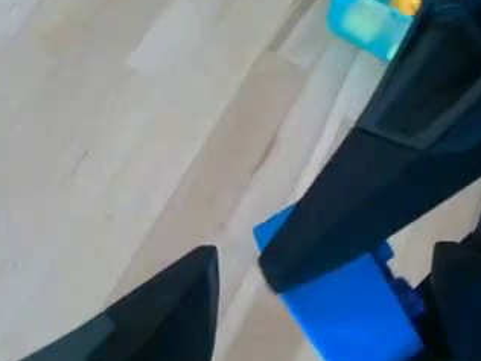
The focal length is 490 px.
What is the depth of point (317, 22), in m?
0.474
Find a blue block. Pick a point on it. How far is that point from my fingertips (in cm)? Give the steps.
Where the fingertips would meet: pixel (322, 275), depth ≈ 10.9 cm
Blue block: pixel (349, 313), depth ≈ 9.7 cm
Ahead = object depth - fingertip depth = 9.7 - 10.9 = -1.2 cm
Right of the fingertips ≈ 0.4 cm
Down from the fingertips ≈ 0.5 cm
Straight-line distance = √(ahead² + right² + down²) = √((-1.2)² + 0.4² + 0.5²) = 1.4 cm
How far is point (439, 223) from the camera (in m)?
0.425
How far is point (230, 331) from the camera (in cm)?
36.1
